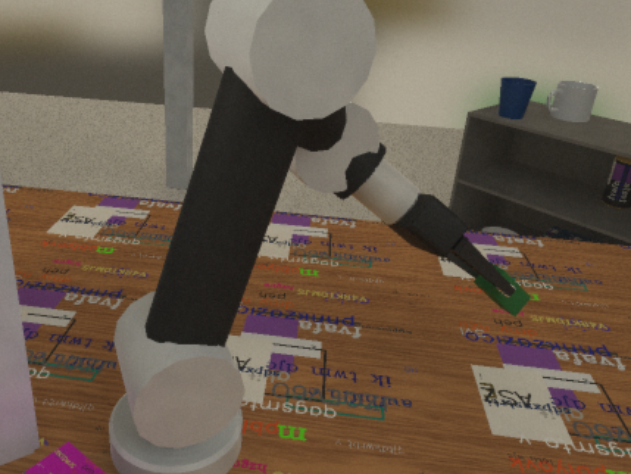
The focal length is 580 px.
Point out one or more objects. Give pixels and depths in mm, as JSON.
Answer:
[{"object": "block", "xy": [500, 298], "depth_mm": 684}]

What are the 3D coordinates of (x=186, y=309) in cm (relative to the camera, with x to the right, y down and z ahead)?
(-10.8, 6.1, 48.1)

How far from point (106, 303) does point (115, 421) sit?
259mm

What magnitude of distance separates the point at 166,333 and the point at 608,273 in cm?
78.2

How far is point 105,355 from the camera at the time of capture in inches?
27.03

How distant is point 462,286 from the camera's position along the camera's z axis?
915mm

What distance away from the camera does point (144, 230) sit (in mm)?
978

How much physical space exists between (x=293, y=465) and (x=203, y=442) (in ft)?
0.308

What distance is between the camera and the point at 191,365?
481 mm

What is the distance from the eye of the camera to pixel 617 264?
1028 millimetres

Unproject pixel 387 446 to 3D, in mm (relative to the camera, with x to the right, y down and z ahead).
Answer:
(72, 212, 615)

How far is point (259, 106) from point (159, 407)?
0.861 ft

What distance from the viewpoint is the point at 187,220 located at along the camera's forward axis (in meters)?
0.468

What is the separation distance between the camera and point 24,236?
0.920 metres

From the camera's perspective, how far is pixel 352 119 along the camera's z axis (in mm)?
593
